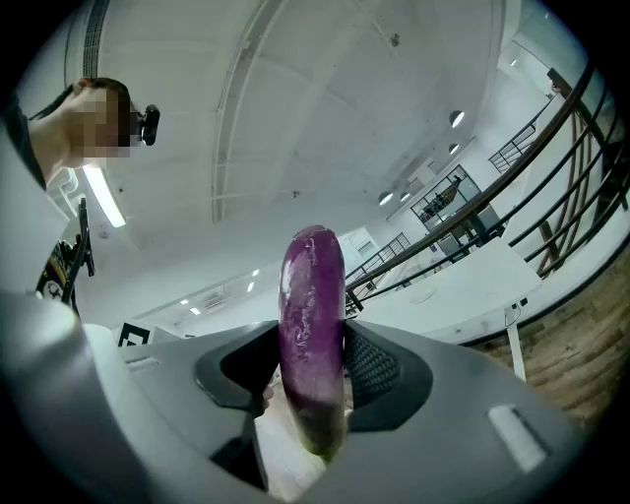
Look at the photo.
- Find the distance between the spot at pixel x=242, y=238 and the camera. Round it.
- approximately 307 centimeters
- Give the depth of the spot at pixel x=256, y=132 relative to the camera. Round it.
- approximately 200 centimeters
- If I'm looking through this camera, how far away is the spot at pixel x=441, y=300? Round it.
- approximately 61 centimeters
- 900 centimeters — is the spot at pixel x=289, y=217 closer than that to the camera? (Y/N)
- Y
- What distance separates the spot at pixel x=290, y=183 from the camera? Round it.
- approximately 352 centimeters
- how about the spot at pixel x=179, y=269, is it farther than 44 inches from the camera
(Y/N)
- Y
